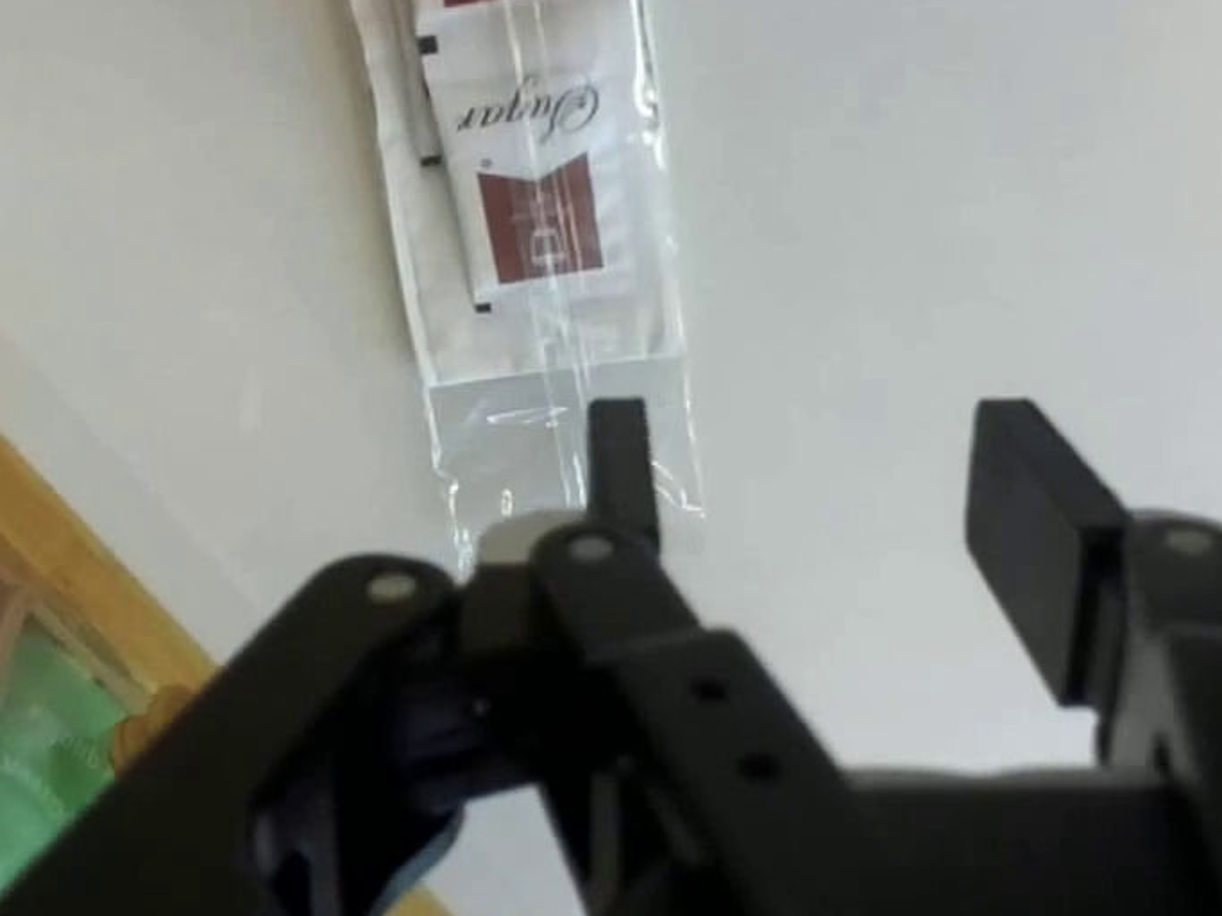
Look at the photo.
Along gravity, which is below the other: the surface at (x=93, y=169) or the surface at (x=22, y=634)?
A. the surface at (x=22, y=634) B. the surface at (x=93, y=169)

B

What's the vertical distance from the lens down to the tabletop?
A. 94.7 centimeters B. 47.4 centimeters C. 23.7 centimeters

C

